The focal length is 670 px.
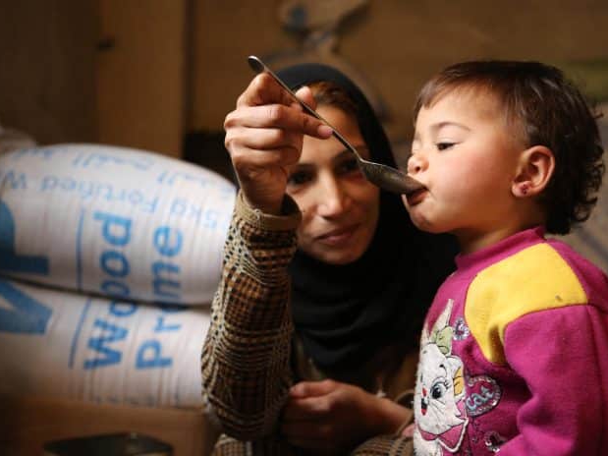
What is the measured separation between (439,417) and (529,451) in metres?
0.11

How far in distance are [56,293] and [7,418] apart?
8.7 inches

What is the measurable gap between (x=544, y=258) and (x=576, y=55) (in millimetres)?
1567

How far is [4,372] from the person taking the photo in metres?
1.13

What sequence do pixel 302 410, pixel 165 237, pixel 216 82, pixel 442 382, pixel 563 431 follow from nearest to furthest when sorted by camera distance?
pixel 563 431 → pixel 442 382 → pixel 302 410 → pixel 165 237 → pixel 216 82

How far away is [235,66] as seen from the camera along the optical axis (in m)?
1.99

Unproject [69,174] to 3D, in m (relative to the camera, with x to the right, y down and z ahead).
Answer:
(-0.40, -0.09, 1.15)

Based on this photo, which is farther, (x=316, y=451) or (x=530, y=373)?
(x=316, y=451)

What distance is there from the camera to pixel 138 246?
112 centimetres

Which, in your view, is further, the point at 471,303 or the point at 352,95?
the point at 352,95

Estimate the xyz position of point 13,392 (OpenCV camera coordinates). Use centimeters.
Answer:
(-49, 28, 113)

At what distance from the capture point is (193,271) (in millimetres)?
1117

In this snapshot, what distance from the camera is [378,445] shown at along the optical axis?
840 millimetres

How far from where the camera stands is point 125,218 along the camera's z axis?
3.67 ft

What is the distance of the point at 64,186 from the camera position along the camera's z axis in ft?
3.73

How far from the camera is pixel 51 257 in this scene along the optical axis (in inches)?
44.6

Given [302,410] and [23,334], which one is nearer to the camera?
[302,410]

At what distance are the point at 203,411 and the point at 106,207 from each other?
380 millimetres

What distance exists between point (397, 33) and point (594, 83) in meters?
0.57

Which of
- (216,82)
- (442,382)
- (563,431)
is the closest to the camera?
(563,431)

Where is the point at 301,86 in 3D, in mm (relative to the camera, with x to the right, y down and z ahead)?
(-4, -211, 1005)

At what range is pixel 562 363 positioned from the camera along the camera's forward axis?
0.55m

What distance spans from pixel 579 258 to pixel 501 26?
152 cm
